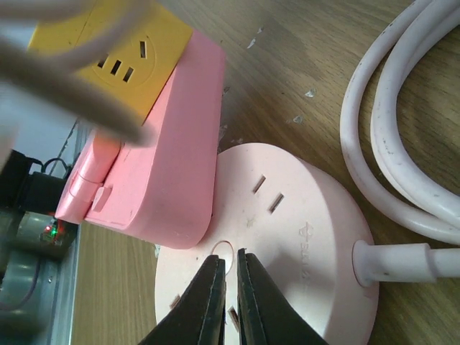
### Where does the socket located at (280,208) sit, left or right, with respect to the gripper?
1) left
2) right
2

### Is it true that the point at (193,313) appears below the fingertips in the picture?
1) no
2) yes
2

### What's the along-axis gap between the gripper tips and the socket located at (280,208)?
0.010 meters

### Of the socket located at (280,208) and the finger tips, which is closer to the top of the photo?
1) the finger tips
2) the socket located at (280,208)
2

